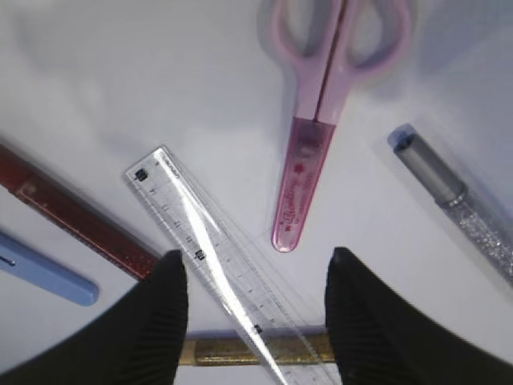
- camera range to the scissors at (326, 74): 158 mm
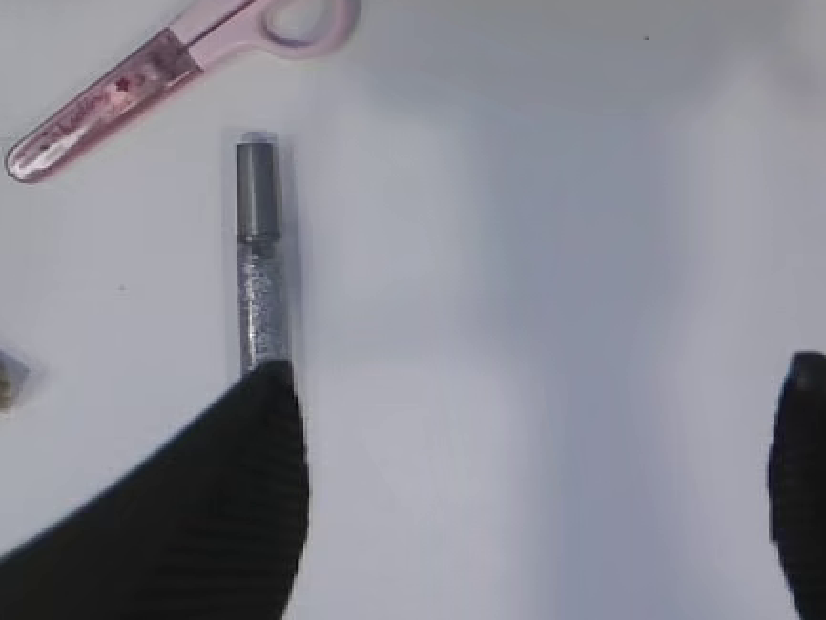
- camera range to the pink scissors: 309 mm
